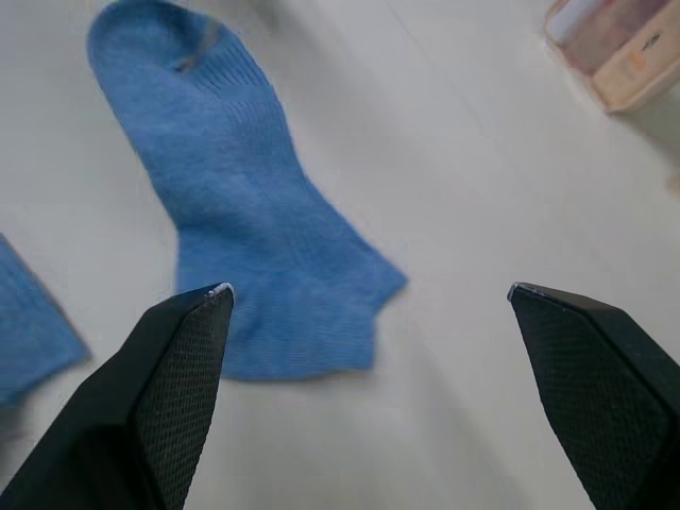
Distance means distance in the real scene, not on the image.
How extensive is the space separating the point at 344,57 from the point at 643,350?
238mm

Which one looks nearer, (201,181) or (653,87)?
(201,181)

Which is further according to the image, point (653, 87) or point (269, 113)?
point (653, 87)

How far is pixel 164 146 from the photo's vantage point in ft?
0.60

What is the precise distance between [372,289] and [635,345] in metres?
0.12

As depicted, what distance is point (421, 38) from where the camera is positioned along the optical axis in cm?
29.1

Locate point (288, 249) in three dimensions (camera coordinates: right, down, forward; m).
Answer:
(-0.022, -0.002, 0.181)

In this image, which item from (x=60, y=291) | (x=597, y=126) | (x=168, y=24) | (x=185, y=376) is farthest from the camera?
(x=597, y=126)

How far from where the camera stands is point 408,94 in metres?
0.26

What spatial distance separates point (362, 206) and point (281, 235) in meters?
0.05

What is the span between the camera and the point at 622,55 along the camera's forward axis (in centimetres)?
32.1

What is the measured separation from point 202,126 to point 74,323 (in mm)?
102

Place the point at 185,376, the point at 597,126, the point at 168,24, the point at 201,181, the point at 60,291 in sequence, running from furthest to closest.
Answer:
1. the point at 597,126
2. the point at 168,24
3. the point at 201,181
4. the point at 60,291
5. the point at 185,376

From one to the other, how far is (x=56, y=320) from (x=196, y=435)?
0.312ft

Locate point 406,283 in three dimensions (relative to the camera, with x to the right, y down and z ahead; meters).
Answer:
(0.031, 0.014, 0.190)

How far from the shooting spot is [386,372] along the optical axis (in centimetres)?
16.8

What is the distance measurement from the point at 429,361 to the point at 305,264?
6.7 centimetres

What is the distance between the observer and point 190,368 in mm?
74

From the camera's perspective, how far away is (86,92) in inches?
7.45

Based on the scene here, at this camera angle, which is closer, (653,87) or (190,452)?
(190,452)

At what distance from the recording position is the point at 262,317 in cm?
16.4

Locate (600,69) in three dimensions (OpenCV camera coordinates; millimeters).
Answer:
(216, -152, 336)

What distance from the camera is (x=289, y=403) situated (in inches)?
5.96
